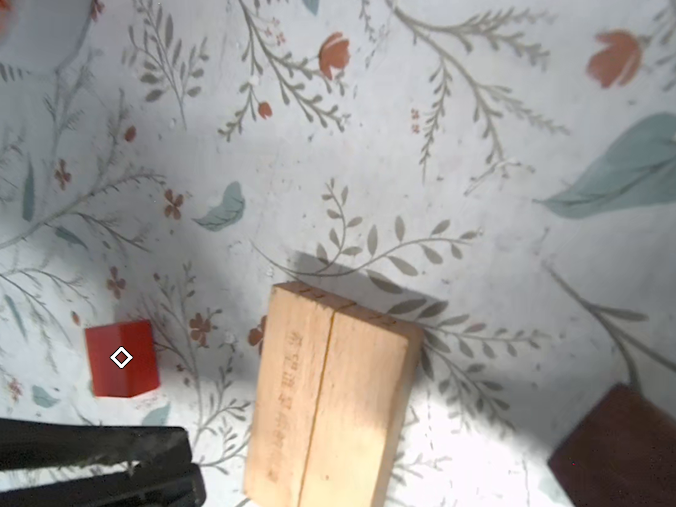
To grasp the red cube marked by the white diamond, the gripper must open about 3.0 cm.
